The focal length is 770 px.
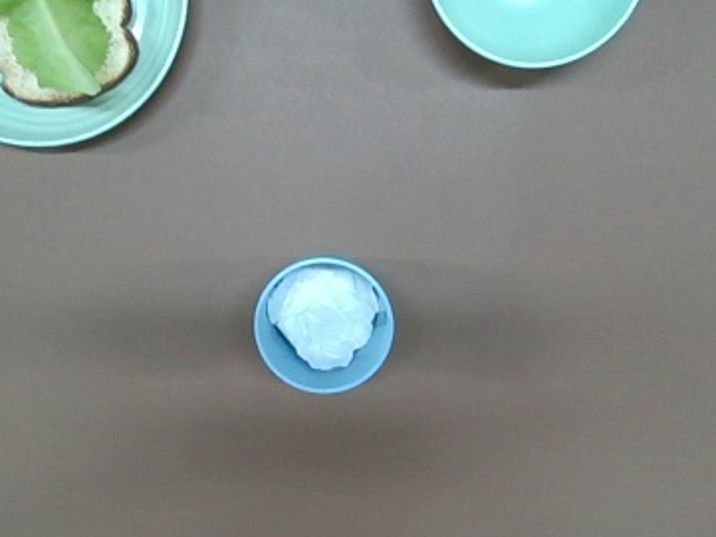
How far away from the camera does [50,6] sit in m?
0.469

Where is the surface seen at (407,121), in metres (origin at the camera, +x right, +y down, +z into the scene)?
(0.033, -0.100, 0.528)

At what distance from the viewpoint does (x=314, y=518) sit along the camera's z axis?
56.4 centimetres

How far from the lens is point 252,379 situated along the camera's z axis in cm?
54.9

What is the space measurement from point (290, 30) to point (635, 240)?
0.279m

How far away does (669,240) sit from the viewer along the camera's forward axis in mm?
544

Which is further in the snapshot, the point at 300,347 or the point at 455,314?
the point at 455,314

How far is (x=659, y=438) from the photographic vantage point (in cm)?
56.3

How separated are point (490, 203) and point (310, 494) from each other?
248mm

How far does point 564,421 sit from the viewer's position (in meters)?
0.559

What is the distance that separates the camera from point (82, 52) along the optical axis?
1.546 ft

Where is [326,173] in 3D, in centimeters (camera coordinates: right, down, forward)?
(-2.2, -6.5, 53.1)

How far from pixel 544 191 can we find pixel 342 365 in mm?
186

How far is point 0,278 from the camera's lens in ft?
1.751

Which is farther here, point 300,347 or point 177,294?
point 177,294

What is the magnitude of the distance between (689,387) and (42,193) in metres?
0.480

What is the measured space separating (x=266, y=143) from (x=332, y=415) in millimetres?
198

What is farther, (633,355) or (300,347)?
(633,355)

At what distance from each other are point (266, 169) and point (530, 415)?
25.8cm

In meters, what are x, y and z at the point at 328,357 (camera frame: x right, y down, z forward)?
(-0.019, 0.057, 0.488)

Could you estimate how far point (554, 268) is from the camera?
544 mm
